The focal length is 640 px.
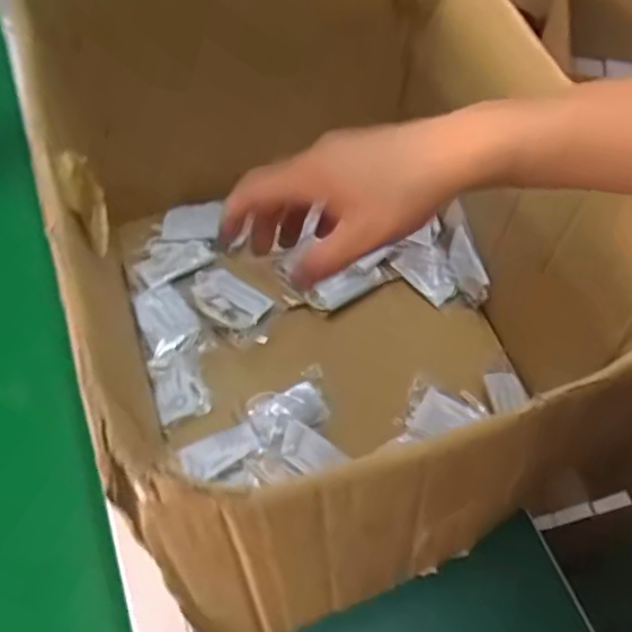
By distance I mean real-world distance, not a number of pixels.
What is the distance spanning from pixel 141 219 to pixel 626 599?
3.886 feet

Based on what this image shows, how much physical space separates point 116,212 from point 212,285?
0.489ft

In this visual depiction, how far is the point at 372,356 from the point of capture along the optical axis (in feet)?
2.13

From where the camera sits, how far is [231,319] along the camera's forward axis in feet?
2.11

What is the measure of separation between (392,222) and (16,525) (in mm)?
469

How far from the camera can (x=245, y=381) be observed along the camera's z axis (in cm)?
62.4

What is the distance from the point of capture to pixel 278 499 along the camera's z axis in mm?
294

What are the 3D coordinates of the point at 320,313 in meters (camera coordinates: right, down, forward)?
(0.005, -0.002, 0.656)

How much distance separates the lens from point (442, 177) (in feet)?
1.07

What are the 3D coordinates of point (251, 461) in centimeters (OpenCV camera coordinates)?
(-5.3, 12.2, 54.2)

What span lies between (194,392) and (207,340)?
0.185 ft

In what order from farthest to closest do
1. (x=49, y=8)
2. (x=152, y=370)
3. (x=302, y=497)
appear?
(x=152, y=370)
(x=49, y=8)
(x=302, y=497)

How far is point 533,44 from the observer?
48.6 centimetres

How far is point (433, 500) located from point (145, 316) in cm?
38.2

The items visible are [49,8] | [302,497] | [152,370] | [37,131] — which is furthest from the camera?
[152,370]

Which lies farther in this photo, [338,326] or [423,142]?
[338,326]

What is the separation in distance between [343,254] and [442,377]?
0.31 meters

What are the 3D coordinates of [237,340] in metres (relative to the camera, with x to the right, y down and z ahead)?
(-0.077, 0.024, 0.637)

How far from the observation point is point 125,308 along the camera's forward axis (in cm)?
63.5

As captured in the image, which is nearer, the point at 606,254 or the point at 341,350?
the point at 606,254

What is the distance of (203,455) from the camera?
0.56 m

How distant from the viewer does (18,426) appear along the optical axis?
2.080 feet
